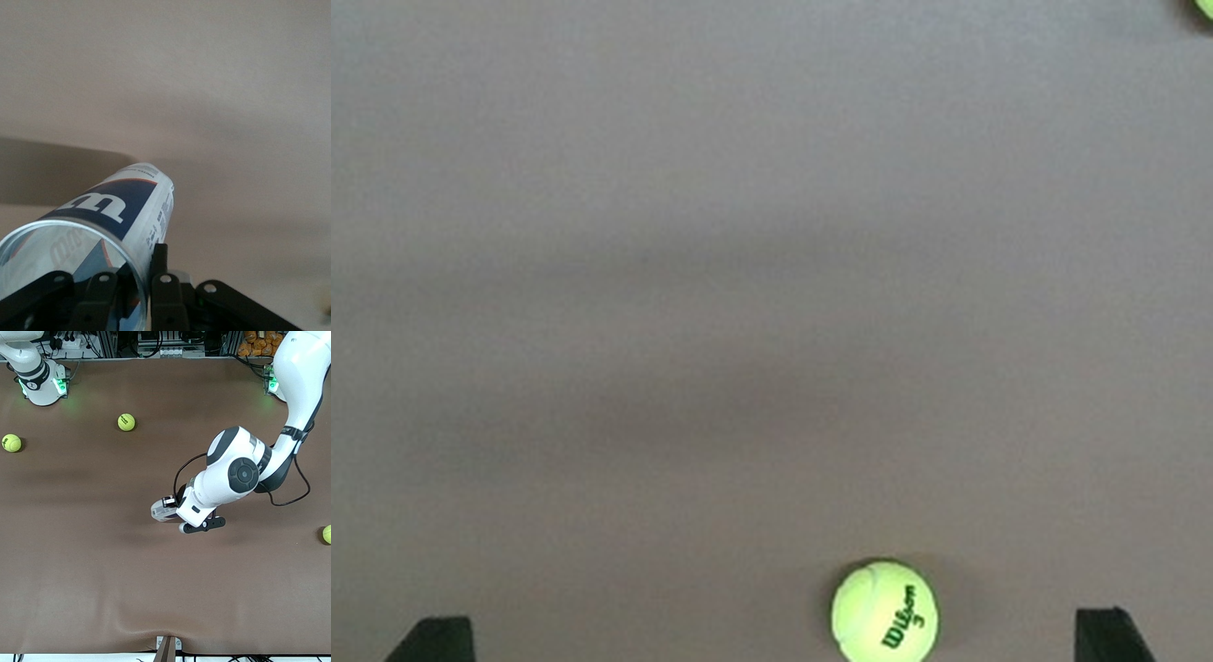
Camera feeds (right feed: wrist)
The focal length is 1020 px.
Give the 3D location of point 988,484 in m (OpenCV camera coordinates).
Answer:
(0.144, 0.101, 0.673)

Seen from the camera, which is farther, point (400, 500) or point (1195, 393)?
point (400, 500)

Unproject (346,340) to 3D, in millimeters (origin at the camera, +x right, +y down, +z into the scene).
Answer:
(-277, 5, 683)

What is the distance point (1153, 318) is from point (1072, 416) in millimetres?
82

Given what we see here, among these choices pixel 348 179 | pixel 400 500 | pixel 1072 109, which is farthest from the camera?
pixel 400 500

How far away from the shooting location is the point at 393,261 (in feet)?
2.19

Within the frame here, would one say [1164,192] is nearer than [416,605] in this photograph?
Yes

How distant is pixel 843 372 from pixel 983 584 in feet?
0.58

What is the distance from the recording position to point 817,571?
2.288 ft

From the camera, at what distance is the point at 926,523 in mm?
683

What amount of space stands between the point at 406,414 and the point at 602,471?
0.443ft

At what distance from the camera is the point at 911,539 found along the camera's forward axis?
0.69 m

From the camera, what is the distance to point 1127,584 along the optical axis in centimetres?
68.2

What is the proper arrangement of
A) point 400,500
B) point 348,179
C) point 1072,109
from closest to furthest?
point 1072,109 → point 348,179 → point 400,500

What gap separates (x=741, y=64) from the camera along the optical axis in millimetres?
618

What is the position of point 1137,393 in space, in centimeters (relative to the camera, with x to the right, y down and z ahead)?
(23.8, 4.0, 64.9)

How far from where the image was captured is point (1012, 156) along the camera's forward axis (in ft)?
2.03

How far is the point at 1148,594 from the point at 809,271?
1.043 ft

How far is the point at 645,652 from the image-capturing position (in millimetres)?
723

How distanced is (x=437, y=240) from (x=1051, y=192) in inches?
15.39

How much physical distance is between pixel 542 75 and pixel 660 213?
0.11m

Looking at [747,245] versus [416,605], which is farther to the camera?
[416,605]

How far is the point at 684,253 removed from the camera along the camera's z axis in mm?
651
